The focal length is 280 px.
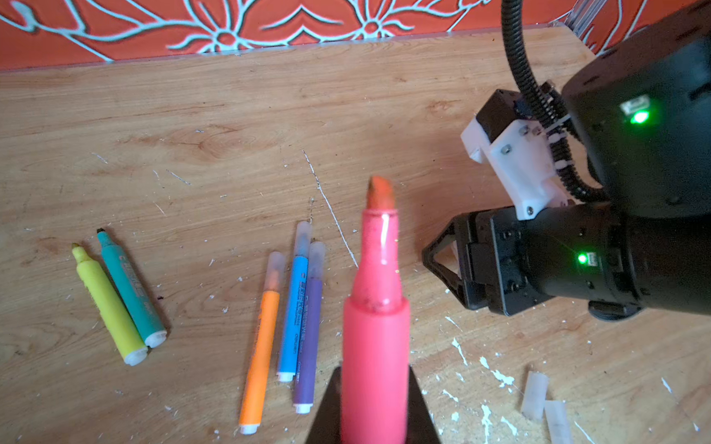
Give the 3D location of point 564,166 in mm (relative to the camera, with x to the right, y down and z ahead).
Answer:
(121, -30, 156)

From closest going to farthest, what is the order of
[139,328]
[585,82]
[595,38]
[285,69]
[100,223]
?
[585,82], [139,328], [100,223], [285,69], [595,38]

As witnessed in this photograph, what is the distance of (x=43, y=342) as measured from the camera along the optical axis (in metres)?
0.23

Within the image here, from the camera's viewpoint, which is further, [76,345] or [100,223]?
[100,223]

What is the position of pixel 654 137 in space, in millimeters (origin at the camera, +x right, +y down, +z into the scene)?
(107, -28, 95)

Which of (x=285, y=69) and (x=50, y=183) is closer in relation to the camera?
(x=50, y=183)

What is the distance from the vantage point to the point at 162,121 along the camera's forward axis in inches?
13.59

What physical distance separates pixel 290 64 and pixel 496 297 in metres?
0.40

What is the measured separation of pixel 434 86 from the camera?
41.8cm

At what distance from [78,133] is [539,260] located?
47.2cm

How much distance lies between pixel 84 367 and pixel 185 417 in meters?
0.09

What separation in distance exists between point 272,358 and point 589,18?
2.669 feet

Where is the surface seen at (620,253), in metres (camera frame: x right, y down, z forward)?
(0.135, 0.015, 0.136)

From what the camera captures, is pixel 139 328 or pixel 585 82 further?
pixel 139 328

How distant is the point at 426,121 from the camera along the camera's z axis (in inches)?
15.10

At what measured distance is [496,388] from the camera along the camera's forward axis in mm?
242

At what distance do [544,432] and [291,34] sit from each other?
561 millimetres

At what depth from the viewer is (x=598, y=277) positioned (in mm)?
145

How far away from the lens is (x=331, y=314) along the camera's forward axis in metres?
0.26

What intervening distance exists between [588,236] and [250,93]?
39.2cm

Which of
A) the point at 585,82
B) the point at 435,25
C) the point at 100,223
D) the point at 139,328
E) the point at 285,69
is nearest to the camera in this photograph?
the point at 585,82

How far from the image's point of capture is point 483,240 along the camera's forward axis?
18.3 centimetres

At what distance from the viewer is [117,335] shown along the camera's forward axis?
22.8 centimetres
